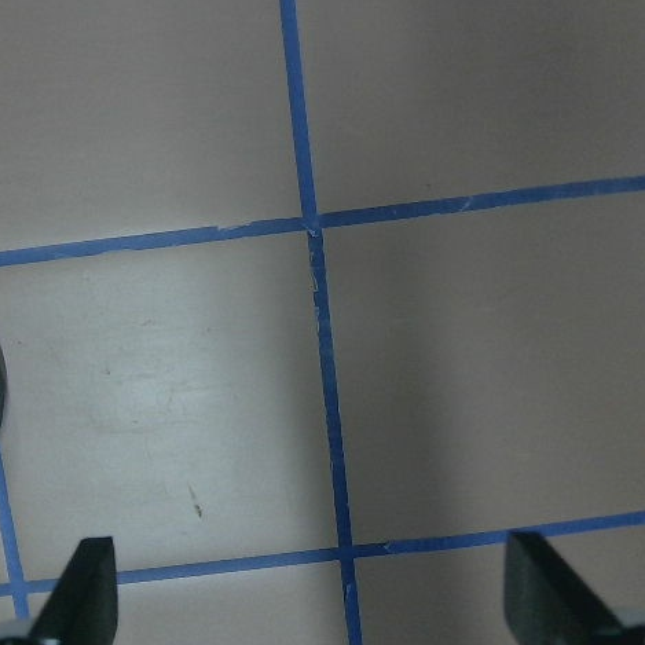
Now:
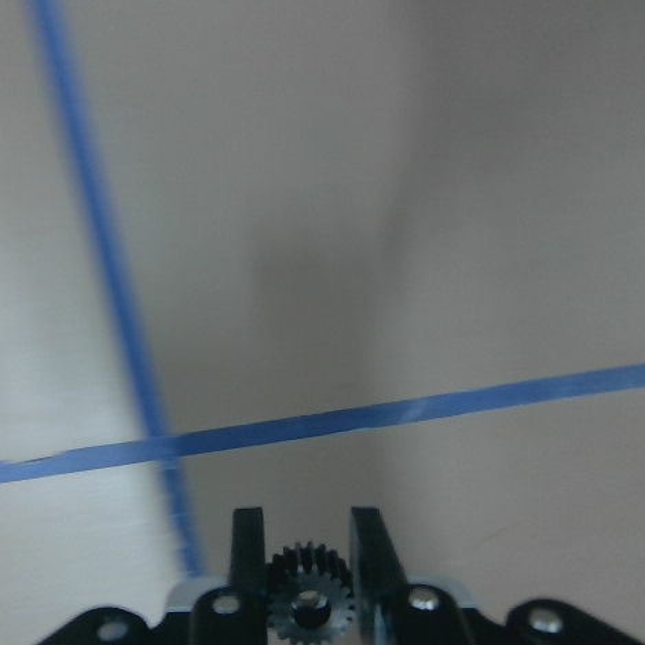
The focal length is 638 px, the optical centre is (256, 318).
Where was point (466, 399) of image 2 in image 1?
[498, 197]
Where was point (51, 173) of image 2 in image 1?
[264, 48]
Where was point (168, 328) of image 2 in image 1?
[322, 144]
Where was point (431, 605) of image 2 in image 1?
on the gripper
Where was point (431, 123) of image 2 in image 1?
[481, 27]
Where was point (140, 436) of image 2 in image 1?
[299, 215]
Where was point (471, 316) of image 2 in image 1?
[502, 144]
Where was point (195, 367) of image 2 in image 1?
[337, 170]
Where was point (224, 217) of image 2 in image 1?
[361, 78]
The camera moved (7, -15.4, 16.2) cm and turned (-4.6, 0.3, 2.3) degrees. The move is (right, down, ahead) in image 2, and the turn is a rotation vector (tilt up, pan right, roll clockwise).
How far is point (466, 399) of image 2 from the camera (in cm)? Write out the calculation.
Match in image 1: (498, 197)
Lens distortion: small
Corrected for the turn = (498, 197) rotated by (4.6, -0.3, -2.3) degrees = (493, 133)
Shift in y = 133 - 399 = -266 px
Pixels from centre = 133 - 318 = -185 px
Depth = (focal length * move down - pixels from centre * move ahead) / shift = (638 * (-15.4) - (-185) * 16.2) / (-266) = (-9825.2 - (-2997)) / (-266) = -6828.2 / (-266) = 25.7 cm
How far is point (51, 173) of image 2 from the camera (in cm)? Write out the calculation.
Match in image 1: (264, 48)
Lens distortion: small
Corrected for the turn = (264, 48) rotated by (4.6, -0.3, -2.3) degrees = (249, -15)
Shift in x = 249 - 51 = 198 px
Pixels from centre = 249 - 256 = -7 px
Depth = (focal length * move right - pixels from centre * move ahead) / shift = (638 * 7 - (-7) * 16.2) / 198 = (4466 - (-113.4)) / 198 = 4579.4 / 198 = 23.1 cm
